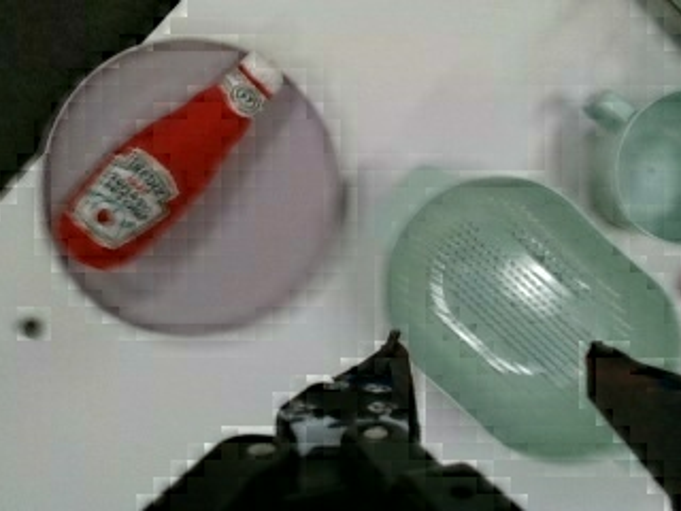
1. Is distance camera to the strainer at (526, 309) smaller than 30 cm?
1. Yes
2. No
2
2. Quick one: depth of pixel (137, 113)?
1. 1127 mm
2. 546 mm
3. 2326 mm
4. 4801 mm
2
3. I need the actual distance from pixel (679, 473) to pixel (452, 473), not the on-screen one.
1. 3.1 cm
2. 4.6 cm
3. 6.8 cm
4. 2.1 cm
3
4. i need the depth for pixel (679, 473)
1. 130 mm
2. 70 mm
1
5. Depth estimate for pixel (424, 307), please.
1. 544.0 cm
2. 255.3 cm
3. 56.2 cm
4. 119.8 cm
3
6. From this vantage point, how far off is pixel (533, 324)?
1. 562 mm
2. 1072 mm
1
